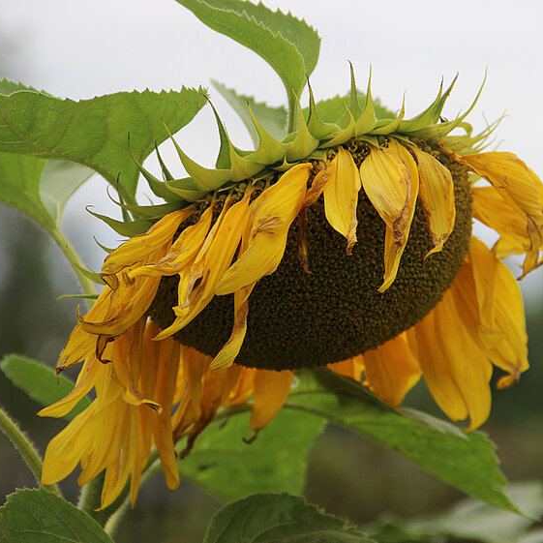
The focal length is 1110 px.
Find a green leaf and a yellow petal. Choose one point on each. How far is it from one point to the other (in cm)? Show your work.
Green leaf: at (81, 126), depth: about 54.1 cm
Yellow petal: at (165, 416), depth: about 58.6 cm
Difference in the image plane: about 15.1 cm
Depth difference = 58.6 - 54.1 = 4.5 cm
Distance = sqrt(difference in the image plane^2 + depth difference^2) = sqrt(15.1^2 + 4.5^2) = 15.8 cm
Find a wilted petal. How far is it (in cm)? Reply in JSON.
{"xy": [268, 230], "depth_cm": 50.2}
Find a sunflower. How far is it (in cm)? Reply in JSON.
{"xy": [303, 283], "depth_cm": 52.9}
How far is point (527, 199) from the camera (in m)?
0.581
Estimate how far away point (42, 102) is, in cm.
52.4
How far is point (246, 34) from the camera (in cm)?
54.1
